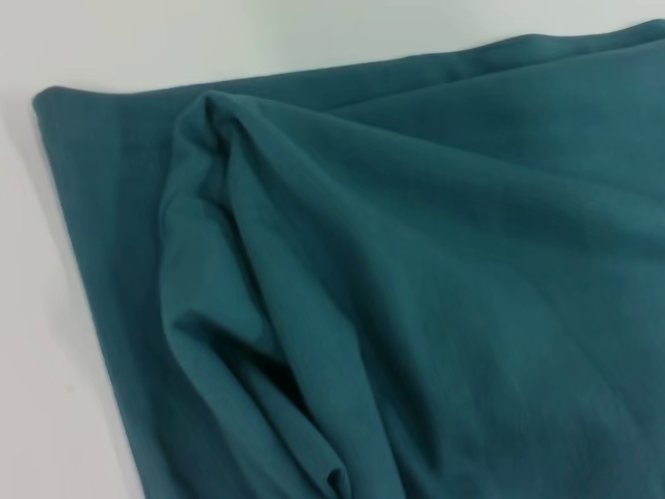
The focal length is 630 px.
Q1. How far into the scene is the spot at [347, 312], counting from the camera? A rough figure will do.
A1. 212 mm.

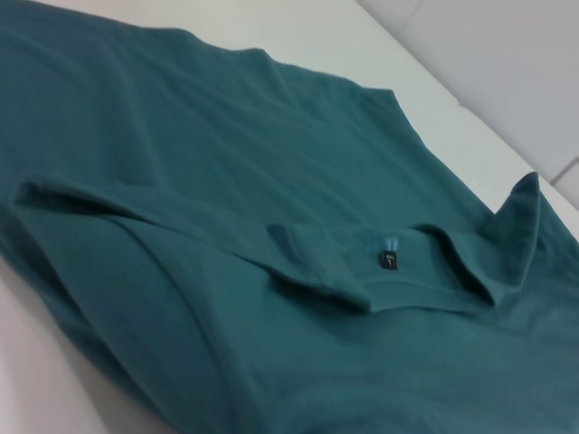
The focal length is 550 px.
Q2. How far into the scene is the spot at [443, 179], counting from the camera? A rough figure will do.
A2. 545 mm.

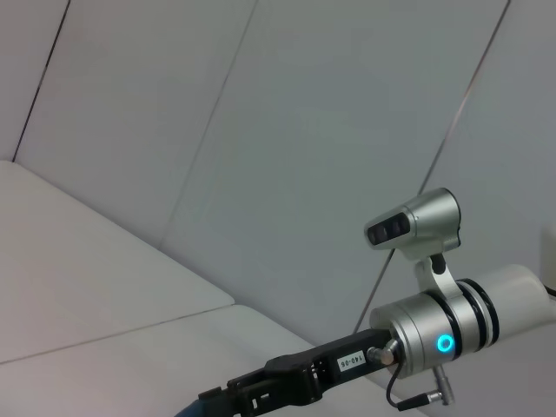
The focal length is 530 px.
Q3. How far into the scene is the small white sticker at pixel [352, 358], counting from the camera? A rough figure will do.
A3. 437 mm.

